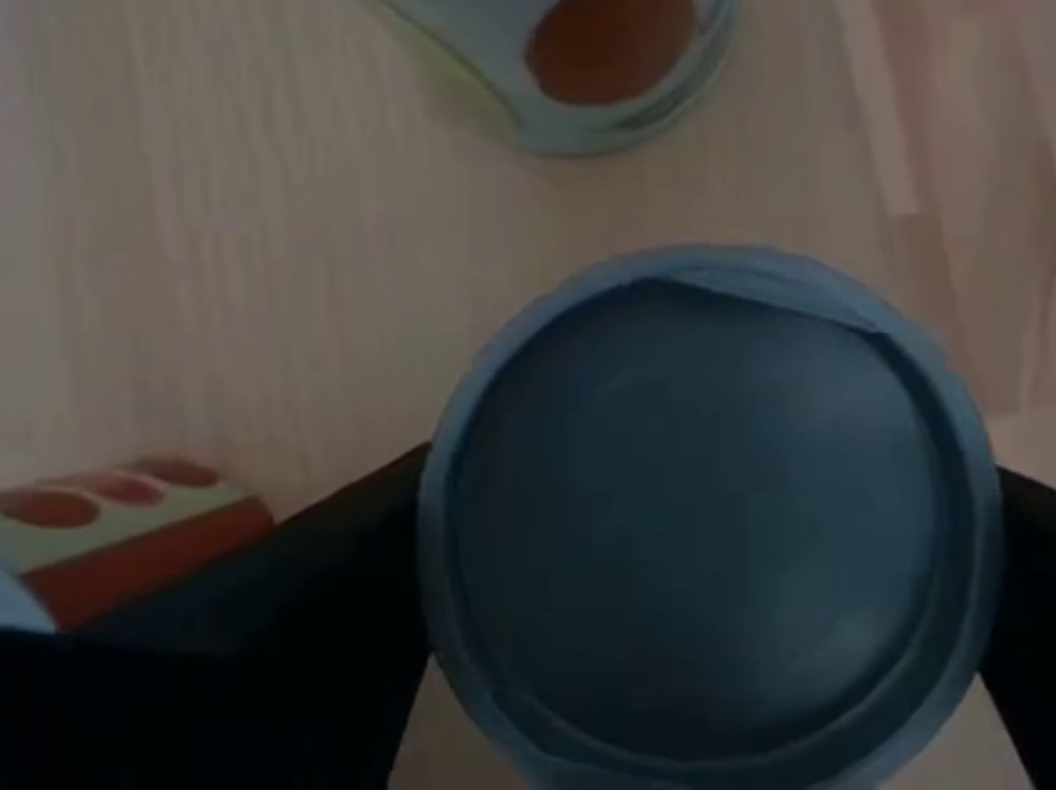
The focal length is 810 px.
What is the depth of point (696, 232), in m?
0.152
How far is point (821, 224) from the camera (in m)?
0.151
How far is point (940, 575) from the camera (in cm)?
9.6
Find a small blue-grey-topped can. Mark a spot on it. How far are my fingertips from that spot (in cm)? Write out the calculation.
Where the fingertips would meet: pixel (711, 491), depth ≈ 11.0 cm
Small blue-grey-topped can: pixel (711, 530), depth ≈ 9.8 cm
Forward = object depth − fingertip depth = 9.8 − 11.0 = -1.2 cm
Right of the fingertips ≈ -0.1 cm
Down from the fingertips ≈ 0.3 cm
Distance = √(forward² + right² + down²) = √((-1.2)² + (-0.1)² + 0.3²) = 1.2 cm
